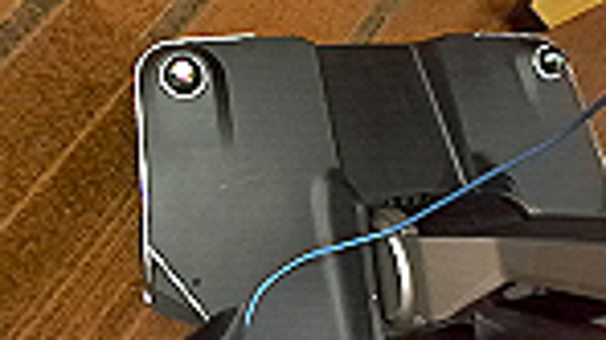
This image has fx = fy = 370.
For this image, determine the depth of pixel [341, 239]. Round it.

0.41 metres

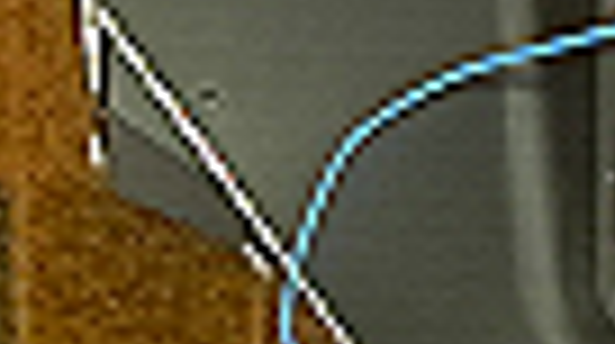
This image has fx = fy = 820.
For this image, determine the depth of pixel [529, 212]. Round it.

0.39 metres

